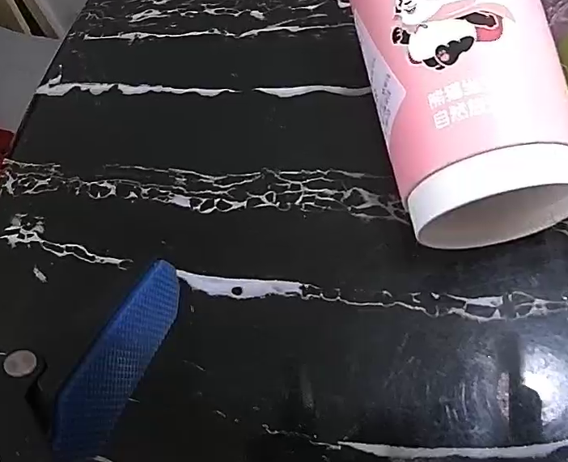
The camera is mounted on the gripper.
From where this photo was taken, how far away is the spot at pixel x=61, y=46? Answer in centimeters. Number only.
29.8
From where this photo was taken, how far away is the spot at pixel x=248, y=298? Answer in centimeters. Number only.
19.7
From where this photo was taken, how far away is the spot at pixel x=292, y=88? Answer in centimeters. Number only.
23.4
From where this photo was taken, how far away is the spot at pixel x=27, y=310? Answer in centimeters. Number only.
21.8
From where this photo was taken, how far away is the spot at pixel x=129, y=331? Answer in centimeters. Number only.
10.2
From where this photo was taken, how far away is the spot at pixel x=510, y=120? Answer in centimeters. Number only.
12.8
